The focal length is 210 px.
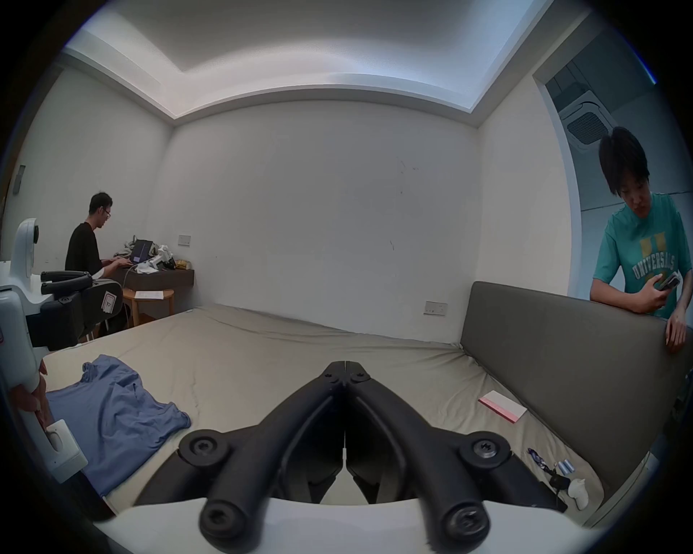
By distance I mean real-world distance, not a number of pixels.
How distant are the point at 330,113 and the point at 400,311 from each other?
1678 mm

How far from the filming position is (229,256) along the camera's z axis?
4.793ft

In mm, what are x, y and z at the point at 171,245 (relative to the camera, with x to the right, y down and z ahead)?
(-1689, -311, 1490)

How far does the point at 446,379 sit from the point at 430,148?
62.78 inches

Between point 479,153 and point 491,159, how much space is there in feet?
0.631

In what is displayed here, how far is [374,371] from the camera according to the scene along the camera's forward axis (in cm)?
91.9

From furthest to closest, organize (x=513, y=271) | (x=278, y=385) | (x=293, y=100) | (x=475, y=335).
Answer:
(x=293, y=100) → (x=475, y=335) → (x=513, y=271) → (x=278, y=385)

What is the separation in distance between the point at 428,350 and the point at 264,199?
5.276 feet

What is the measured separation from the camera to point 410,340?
1.394m

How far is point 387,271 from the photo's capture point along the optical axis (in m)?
1.397

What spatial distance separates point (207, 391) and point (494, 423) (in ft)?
3.465

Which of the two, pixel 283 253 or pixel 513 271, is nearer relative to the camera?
pixel 513 271

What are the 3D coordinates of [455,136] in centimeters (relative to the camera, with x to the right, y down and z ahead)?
(90.5, -117.8, 127.9)

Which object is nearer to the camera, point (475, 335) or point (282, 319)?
point (475, 335)

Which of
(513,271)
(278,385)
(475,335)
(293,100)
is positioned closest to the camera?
(278,385)

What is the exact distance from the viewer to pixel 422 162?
4.338ft

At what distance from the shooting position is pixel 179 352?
0.682 meters

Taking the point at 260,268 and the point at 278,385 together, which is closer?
the point at 278,385

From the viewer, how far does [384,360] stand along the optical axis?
1.044 m

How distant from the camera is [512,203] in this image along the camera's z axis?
0.952 m

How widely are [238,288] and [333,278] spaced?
30.41 inches

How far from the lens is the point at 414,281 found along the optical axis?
1.389m

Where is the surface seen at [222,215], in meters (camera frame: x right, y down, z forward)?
(-1.029, -0.510, 1.441)
